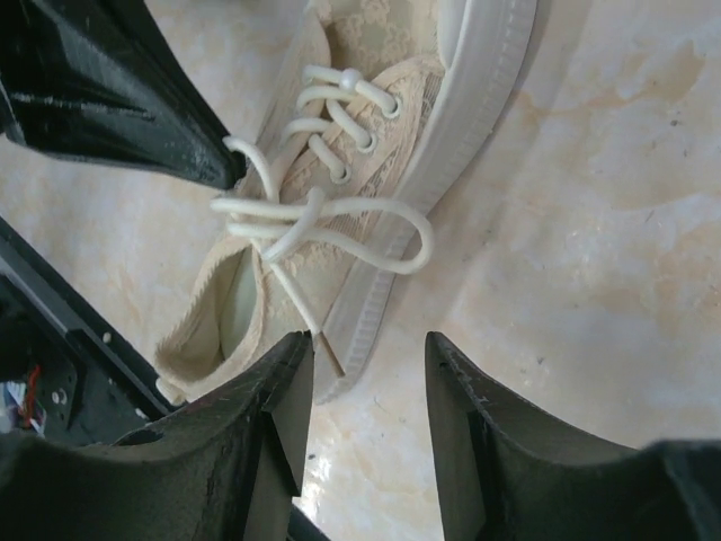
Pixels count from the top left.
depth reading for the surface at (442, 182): 21.1 centimetres.
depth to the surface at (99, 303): 42.1 centimetres.
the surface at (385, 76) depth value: 18.4 centimetres.
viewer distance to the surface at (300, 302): 19.6 centimetres.
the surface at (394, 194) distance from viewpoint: 19.2 centimetres.
